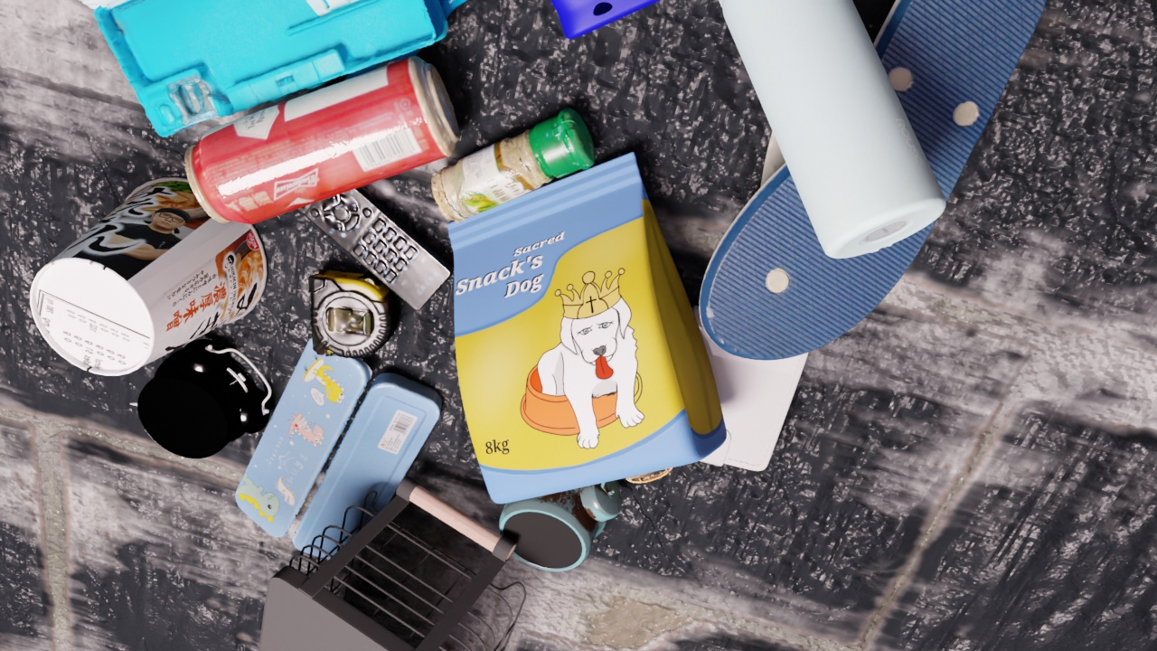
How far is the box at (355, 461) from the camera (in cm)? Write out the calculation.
Opposite edges: (390, 373), (300, 550)
Physical span ≈ 16.8 cm
Apparent span = √((390 - 300)² + (550 - 373)²) = 199 px
Focal length ≈ 830 px
Distance from the camera = focal length · physical span / apparent span = 830 · 16.8 / 199 = 70.1 cm
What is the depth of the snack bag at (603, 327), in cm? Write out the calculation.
Opposite edges: (523, 194), (619, 481)
Physical span ≈ 20.9 cm
Apparent span = √((619 - 523)² + (481 - 194)²) = 303 px
Distance from the camera = focal length · physical span / apparent span = 830 · 20.9 / 303 = 57.3 cm
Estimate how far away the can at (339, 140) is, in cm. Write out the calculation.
Opposite edges: (191, 190), (450, 98)
Physical span ≈ 18.1 cm
Apparent span = √((450 - 191)² + (190 - 98)²) = 275 px
Distance from the camera = focal length · physical span / apparent span = 830 · 18.1 / 275 = 54.6 cm
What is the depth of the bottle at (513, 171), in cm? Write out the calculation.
Opposite edges: (438, 206), (590, 133)
Physical span ≈ 11.5 cm
Apparent span = √((590 - 438)² + (206 - 133)²) = 169 px
Distance from the camera = focal length · physical span / apparent span = 830 · 11.5 / 169 = 56.5 cm
